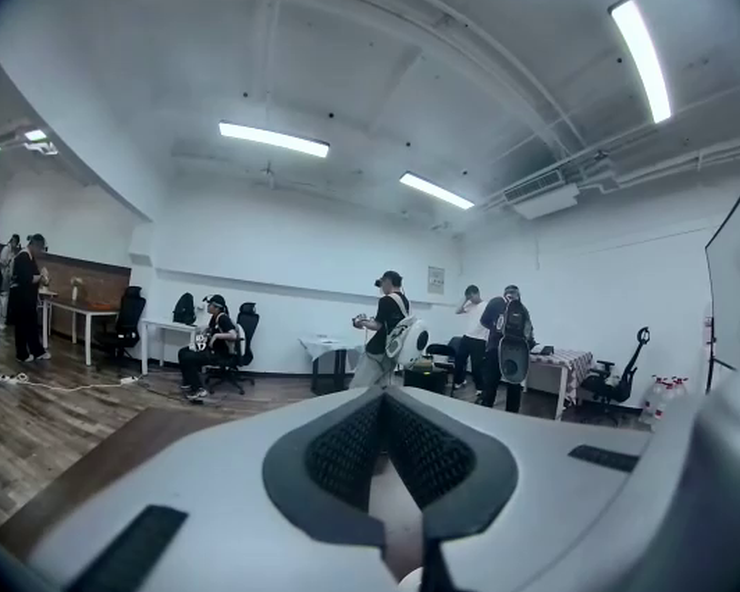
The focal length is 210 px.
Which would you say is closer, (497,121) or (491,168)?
(497,121)

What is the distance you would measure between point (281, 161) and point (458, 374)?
15.614 ft

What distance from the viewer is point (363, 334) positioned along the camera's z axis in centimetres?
410.6

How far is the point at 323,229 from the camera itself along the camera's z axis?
3806mm

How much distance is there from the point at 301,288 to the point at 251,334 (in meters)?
1.191

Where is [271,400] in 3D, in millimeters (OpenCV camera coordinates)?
(-1304, 1405, 2542)

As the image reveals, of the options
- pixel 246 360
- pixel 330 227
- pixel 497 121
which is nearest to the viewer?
pixel 497 121

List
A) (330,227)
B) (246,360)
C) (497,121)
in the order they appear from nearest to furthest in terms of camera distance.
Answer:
(497,121) < (246,360) < (330,227)

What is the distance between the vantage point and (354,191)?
368.3 centimetres

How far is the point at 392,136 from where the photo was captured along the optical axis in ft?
8.273

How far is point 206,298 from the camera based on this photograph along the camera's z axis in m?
2.501

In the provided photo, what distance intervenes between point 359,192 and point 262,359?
3507 millimetres

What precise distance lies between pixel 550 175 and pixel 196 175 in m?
5.785

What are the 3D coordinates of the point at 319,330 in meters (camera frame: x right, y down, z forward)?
(-0.927, 0.628, 3.794)

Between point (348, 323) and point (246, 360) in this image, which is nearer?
point (246, 360)

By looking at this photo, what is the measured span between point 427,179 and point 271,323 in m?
3.358

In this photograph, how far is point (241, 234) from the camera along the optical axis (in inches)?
128.94

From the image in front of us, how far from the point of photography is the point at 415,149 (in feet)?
8.886

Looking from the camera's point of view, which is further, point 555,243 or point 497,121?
point 555,243

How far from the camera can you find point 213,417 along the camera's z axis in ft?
5.979

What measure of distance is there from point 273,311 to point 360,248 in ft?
6.640

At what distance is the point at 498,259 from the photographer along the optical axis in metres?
3.903

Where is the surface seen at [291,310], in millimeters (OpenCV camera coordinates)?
(-1391, 268, 3626)
